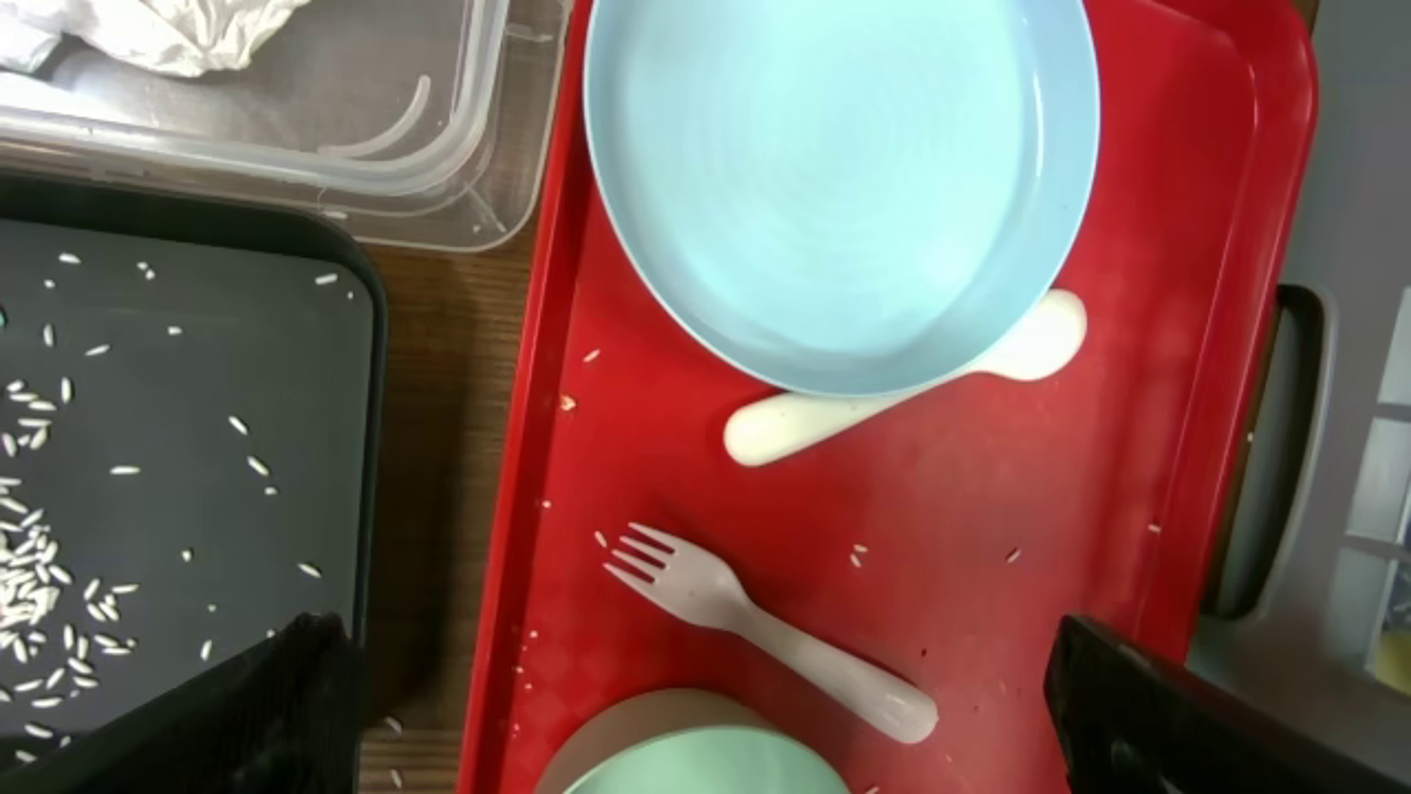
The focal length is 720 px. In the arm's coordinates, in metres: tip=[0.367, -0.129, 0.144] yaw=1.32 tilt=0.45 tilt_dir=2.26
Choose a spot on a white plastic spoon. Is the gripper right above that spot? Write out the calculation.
White plastic spoon: at (790, 420)
Going straight down, the gripper lands at: (580, 455)
Gap right in the picture ≈ 0.071 m
Gap up in the picture ≈ 0.011 m
Picture right, in the arm's axes = (cos(yaw), sin(yaw)) = (cos(1.32), sin(1.32)) = (0.248, 0.969)
Picture up, in the arm's axes = (-sin(yaw), cos(yaw)) = (-0.969, 0.248)
Move = gap right * picture right + gap up * picture up = 0.071 * (0.248, 0.969) + 0.011 * (-0.969, 0.248) = (0.007, 0.072) m
Goal = tip + move = (0.367, -0.129) + (0.007, 0.072) = (0.374, -0.057) m
Length of the move = sqrt(0.007^2 + 0.072^2) = 0.072 m
Lined up (within 0.02 m)? 0.072 >= 0.02, so no
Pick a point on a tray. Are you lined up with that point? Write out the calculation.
Tray: at (1026, 495)
Going straight down, the gripper lands at: (580, 455)
Gap right in the picture ≈ 0.180 m
Gap up in the picture ≈ -0.024 m
Picture right, in the arm's axes = (cos(yaw), sin(yaw)) = (cos(1.32), sin(1.32)) = (0.248, 0.969)
Picture up, in the arm's axes = (-sin(yaw), cos(yaw)) = (-0.969, 0.248)
Move = gap right * picture right + gap up * picture up = 0.180 * (0.248, 0.969) + (-0.024) * (-0.969, 0.248) = (0.068, 0.168) m
Goal = tip + move = (0.367, -0.129) + (0.068, 0.168) = (0.435, 0.039) m
Length of the move = sqrt(0.068^2 + 0.168^2) = 0.181 m
Lined up (within 0.02 m)? 0.181 >= 0.02, so no
